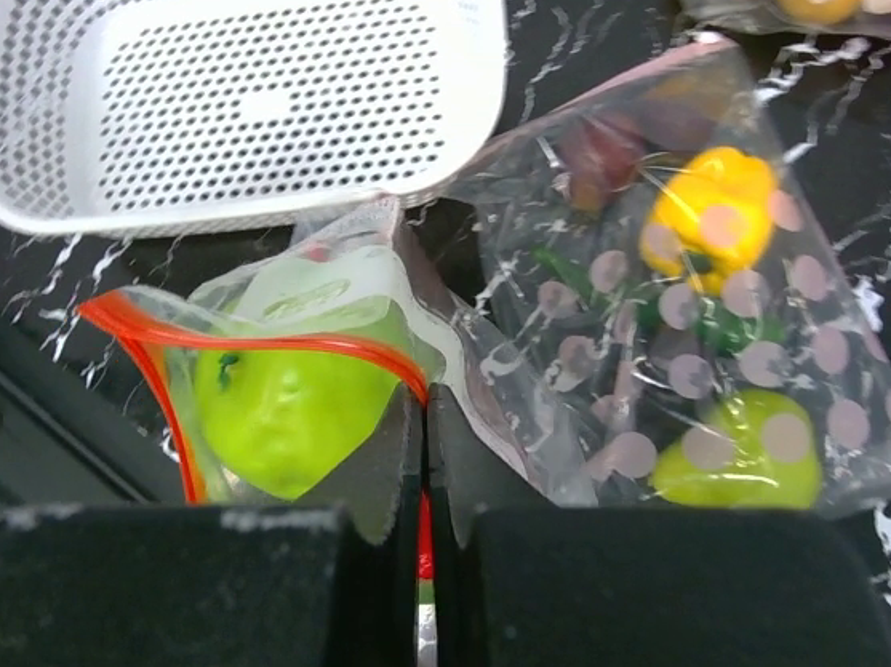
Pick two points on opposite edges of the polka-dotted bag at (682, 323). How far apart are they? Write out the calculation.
Real size ≈ 18.5 cm
Edges: (549, 387), (830, 252)
Size in pixels = √((830 − 549)² + (387 − 252)²) = 312 px
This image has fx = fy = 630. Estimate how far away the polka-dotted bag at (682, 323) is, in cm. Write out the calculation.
Distance = focal length × real size / size in pixels = 630 × 18.5 / 312 = 37.4 cm
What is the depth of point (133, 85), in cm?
49.5
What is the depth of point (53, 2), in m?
0.47
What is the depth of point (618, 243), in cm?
37.6
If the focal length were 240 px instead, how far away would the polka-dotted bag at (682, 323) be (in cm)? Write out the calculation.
Distance = focal length × real size / size in pixels = 240 × 18.5 / 312 = 14.2 cm
